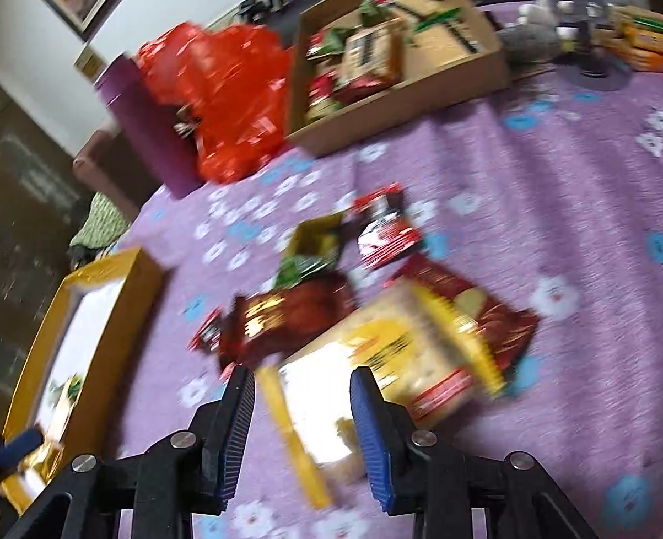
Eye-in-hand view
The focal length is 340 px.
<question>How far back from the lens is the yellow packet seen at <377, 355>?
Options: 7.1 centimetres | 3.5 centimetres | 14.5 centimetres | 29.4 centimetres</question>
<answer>14.5 centimetres</answer>
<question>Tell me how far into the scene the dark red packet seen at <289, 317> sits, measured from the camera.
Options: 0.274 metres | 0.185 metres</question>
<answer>0.185 metres</answer>
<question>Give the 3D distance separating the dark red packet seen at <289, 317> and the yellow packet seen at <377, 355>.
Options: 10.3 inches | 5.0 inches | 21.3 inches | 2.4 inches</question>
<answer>2.4 inches</answer>
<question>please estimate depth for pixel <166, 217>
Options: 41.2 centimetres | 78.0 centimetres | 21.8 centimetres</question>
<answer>41.2 centimetres</answer>
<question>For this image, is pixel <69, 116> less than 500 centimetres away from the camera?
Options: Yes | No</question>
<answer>Yes</answer>
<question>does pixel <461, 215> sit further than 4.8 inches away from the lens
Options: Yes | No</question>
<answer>Yes</answer>
